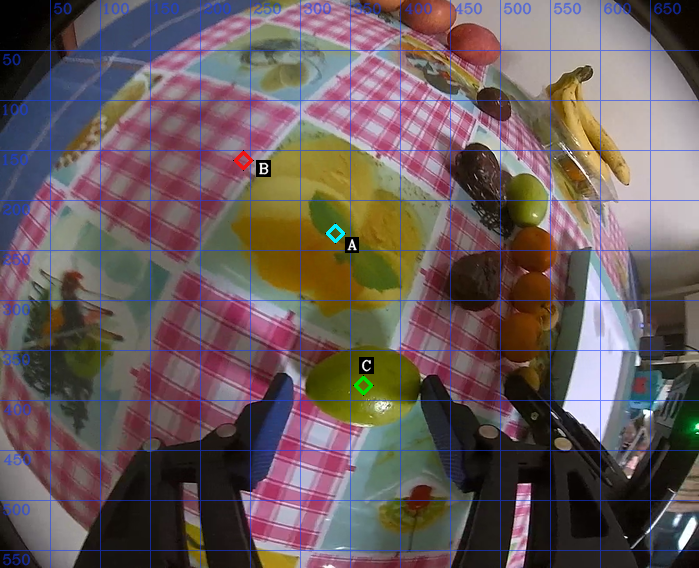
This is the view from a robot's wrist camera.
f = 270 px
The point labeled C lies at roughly 0.104 metres from the camera.
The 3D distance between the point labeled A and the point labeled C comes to 0.082 metres.
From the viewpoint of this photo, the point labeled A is 0.142 metres away.
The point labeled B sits 0.128 metres from the camera.
